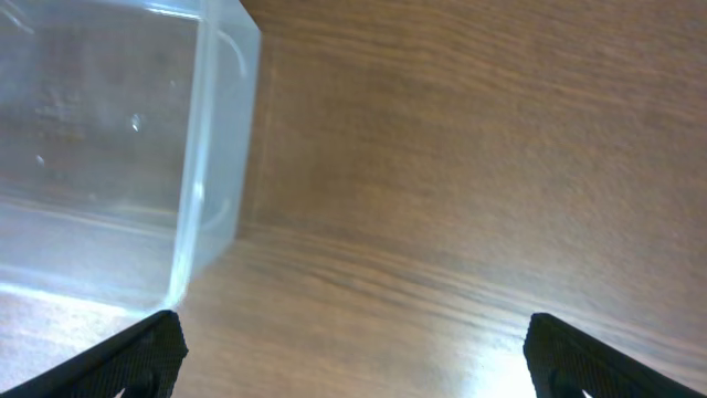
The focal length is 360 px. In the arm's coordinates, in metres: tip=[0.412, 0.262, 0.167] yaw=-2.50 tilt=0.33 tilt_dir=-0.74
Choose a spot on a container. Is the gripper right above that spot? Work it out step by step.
Container: at (128, 72)
Where the gripper would land: (366, 219)
Gap right in the picture ~ -0.180 m
Gap up in the picture ~ 0.108 m
Picture right, in the arm's axes = (cos(yaw), sin(yaw)) = (cos(-2.50), sin(-2.50)) = (-0.801, -0.598)
Picture up, in the arm's axes = (-sin(yaw), cos(yaw)) = (0.598, -0.801)
Move = gap right * picture right + gap up * picture up = -0.180 * (-0.801, -0.598) + 0.108 * (0.598, -0.801) = (0.209, 0.021) m
Target = tip + move = (0.412, 0.262) + (0.209, 0.021) = (0.621, 0.283) m
Length of the move = sqrt(0.209**2 + 0.021**2) = 0.210 m
Lined up (within 0.02 m)? 0.210 >= 0.02, so no
